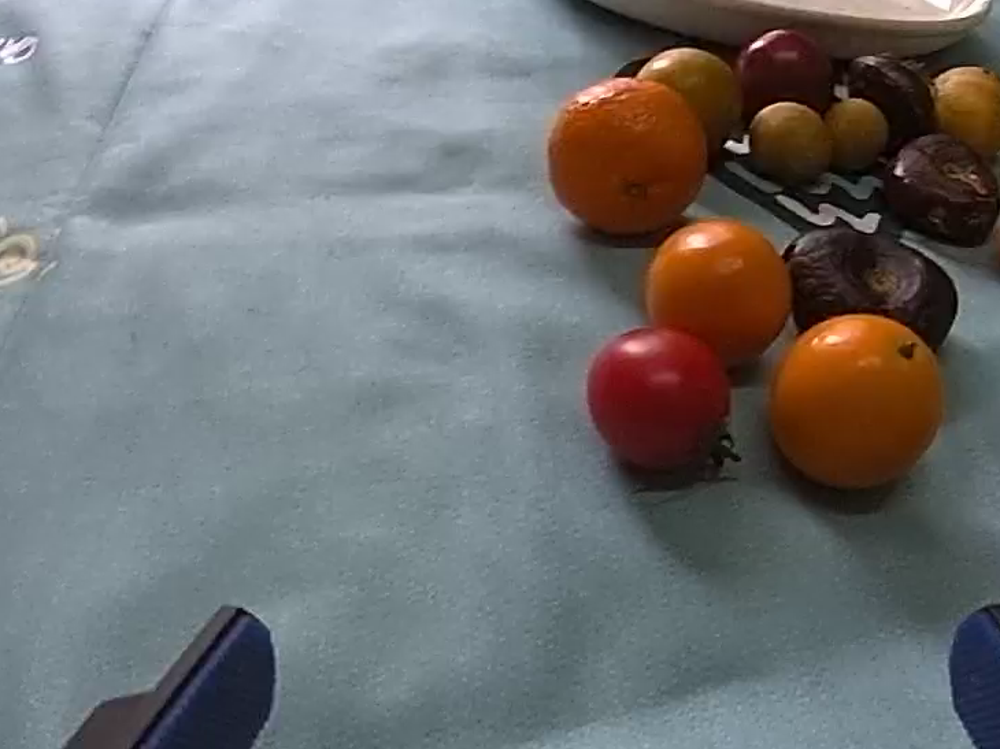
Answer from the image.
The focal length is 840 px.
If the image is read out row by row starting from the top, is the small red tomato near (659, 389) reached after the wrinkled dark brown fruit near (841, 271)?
Yes
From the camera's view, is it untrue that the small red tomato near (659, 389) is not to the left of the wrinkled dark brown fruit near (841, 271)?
Yes
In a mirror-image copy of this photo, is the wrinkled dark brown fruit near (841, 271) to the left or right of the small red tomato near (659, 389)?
Left
